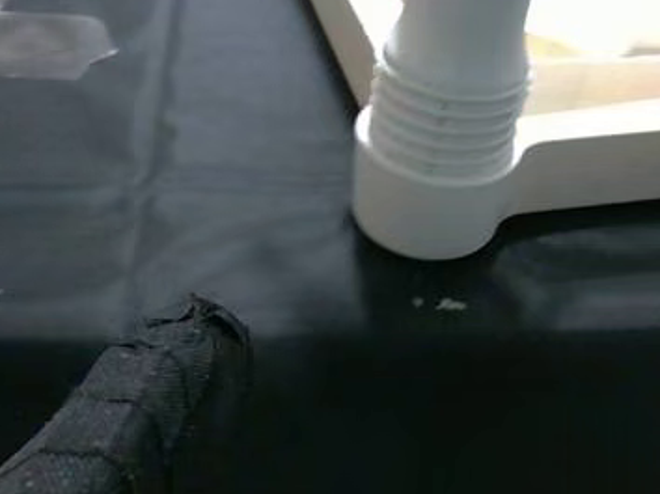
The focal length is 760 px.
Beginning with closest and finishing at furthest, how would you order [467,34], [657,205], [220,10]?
[467,34] → [657,205] → [220,10]

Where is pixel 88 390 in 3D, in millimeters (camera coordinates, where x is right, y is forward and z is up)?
(-23, 76, -14)

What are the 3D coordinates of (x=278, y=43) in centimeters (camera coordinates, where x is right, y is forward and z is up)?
(-1.9, 29.2, 7.7)

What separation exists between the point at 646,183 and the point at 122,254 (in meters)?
0.155

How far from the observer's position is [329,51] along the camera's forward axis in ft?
0.960

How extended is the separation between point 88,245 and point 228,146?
0.057 metres

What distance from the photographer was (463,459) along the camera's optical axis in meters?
0.208

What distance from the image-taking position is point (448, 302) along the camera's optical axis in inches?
7.78

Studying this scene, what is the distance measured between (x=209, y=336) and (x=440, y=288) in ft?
0.395

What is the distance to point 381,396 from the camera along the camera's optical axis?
0.195 metres

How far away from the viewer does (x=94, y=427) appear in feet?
0.233

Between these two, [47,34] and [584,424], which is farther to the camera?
[47,34]

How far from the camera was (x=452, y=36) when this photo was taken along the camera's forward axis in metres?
0.179

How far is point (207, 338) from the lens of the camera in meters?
0.089

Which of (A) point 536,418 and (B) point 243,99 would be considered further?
(B) point 243,99

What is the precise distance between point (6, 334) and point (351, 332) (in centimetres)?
7.9

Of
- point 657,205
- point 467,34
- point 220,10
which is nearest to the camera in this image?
point 467,34

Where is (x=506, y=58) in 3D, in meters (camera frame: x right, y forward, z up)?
(0.044, 0.183, 0.047)

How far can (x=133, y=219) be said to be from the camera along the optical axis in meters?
0.214

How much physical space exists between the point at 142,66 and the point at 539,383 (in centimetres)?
17.3

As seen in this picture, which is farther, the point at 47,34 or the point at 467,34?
the point at 47,34

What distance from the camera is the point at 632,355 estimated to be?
194 millimetres

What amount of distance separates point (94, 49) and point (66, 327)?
128 mm
